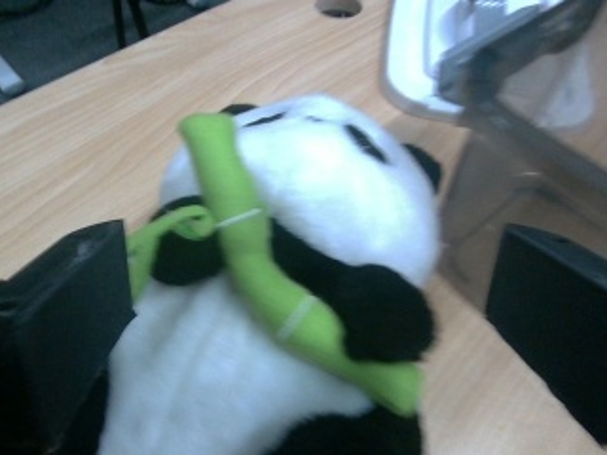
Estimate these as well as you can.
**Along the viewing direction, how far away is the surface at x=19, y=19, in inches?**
58.6 in

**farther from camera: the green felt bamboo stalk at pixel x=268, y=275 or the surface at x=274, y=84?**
the surface at x=274, y=84

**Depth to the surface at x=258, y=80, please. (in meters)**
0.363 m

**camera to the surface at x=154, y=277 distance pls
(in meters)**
0.142 m

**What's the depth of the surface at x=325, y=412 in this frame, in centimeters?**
12.8 cm

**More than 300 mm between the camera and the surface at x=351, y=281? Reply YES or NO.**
NO

